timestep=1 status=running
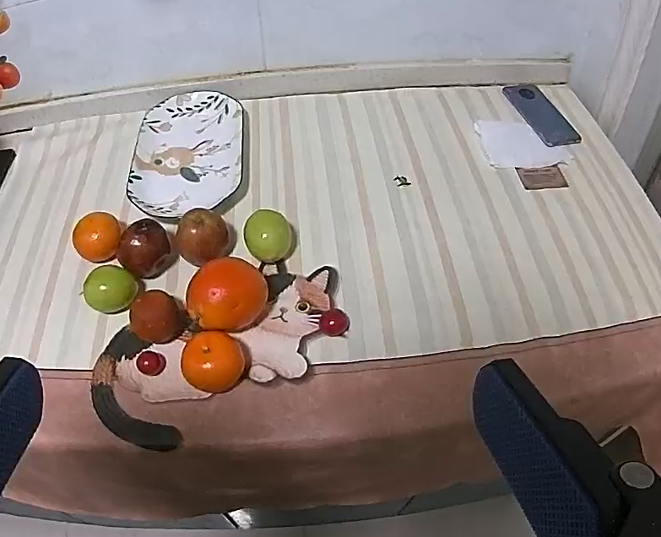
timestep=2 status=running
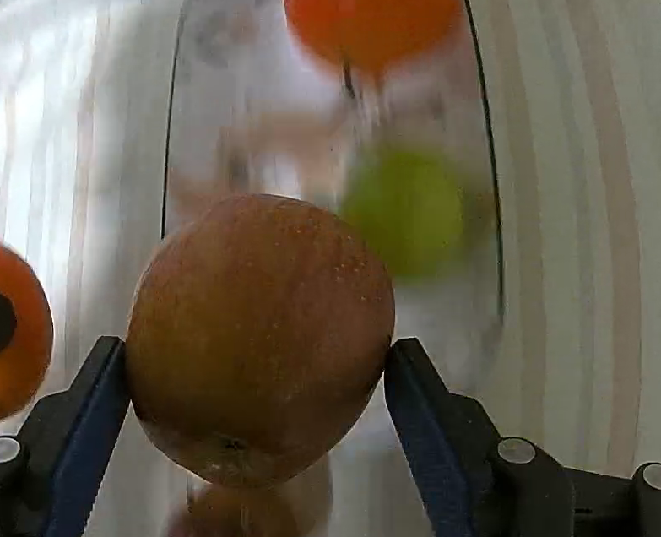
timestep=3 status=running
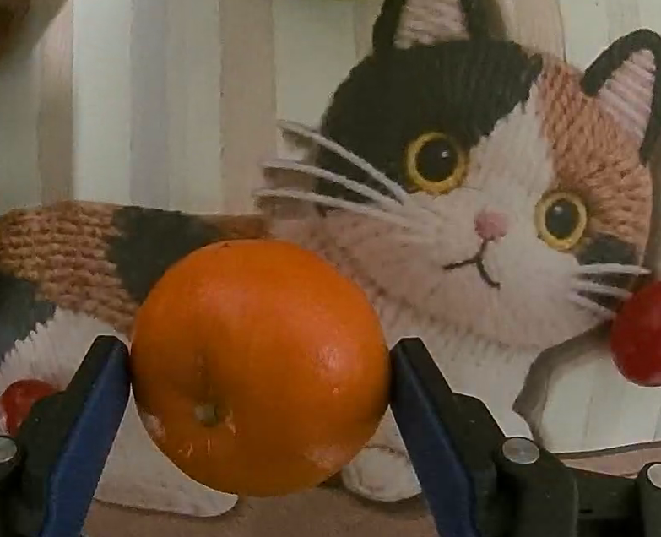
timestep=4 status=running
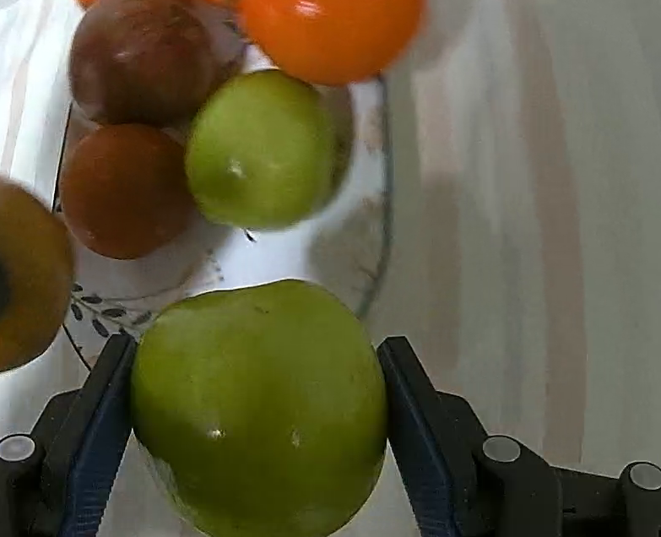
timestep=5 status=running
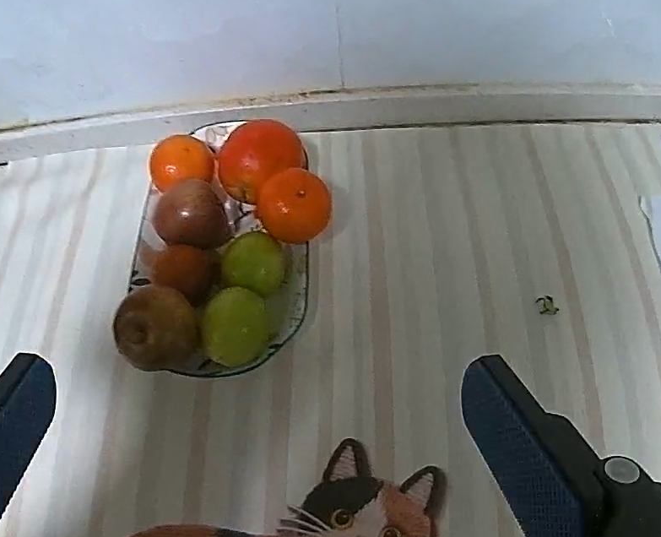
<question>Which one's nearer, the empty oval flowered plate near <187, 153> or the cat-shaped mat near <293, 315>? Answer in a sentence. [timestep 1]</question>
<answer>Of the empty oval flowered plate near <187, 153> and the cat-shaped mat near <293, 315>, the lower depth value goes to the cat-shaped mat.</answer>
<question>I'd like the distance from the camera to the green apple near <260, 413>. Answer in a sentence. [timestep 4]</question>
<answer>The distance between the lens and the green apple near <260, 413> is 0.09 metres.</answer>
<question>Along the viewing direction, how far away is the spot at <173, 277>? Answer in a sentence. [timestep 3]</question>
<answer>From where the picture was taken, the spot at <173, 277> is about 0.11 metres away.</answer>
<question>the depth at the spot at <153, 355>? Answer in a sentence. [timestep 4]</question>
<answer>The spot at <153, 355> sits 0.10 metres from the camera.</answer>
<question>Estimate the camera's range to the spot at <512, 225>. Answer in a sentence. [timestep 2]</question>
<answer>The distance from the camera to the spot at <512, 225> comes out to 0.23 metres.</answer>
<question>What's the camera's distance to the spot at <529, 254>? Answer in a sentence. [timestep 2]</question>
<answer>The spot at <529, 254> sits 0.22 metres from the camera.</answer>
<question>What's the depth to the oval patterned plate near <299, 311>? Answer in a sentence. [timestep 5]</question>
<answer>The z-distance from the camera to the oval patterned plate near <299, 311> is 0.42 metres.</answer>
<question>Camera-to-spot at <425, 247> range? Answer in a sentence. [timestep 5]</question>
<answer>Looking through the camera, the spot at <425, 247> is about 0.48 metres away.</answer>
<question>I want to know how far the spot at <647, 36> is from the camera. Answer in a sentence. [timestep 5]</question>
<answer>From the lens, the spot at <647, 36> is about 0.45 metres away.</answer>
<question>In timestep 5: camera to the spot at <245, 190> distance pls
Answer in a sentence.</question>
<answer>The spot at <245, 190> has a depth from the camera of 0.45 metres.</answer>
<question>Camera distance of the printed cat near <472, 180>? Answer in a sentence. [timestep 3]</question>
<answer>From where the picture was taken, the printed cat near <472, 180> is about 0.13 metres away.</answer>
